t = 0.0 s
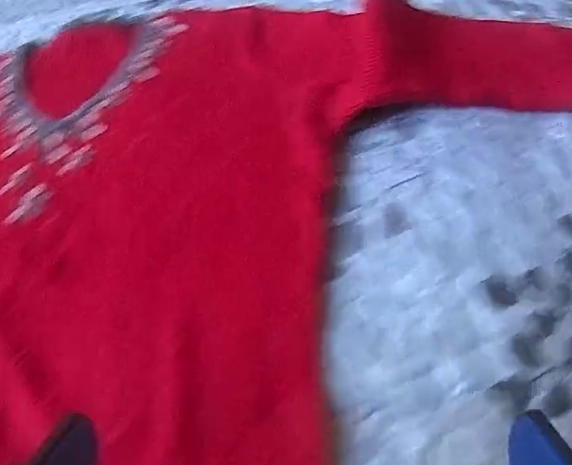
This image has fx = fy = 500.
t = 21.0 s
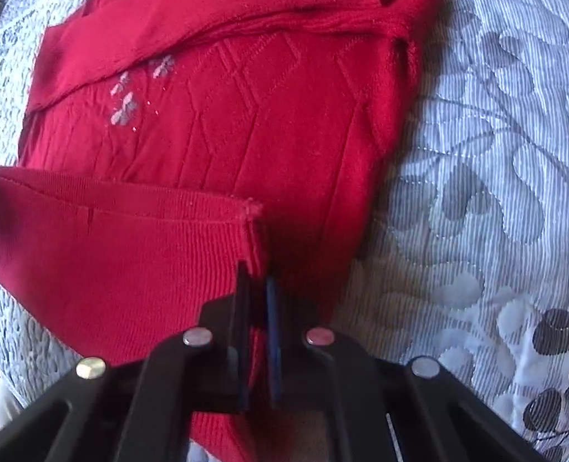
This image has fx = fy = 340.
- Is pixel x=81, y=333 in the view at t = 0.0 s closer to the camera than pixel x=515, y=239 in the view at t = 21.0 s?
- No
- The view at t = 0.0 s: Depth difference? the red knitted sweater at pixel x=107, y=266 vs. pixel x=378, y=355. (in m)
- 0.050 m
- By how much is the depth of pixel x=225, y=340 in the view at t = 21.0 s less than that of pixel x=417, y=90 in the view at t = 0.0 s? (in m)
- 0.250 m
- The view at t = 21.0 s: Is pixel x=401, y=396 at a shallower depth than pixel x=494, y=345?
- Yes
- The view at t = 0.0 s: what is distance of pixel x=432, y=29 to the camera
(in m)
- 0.371 m
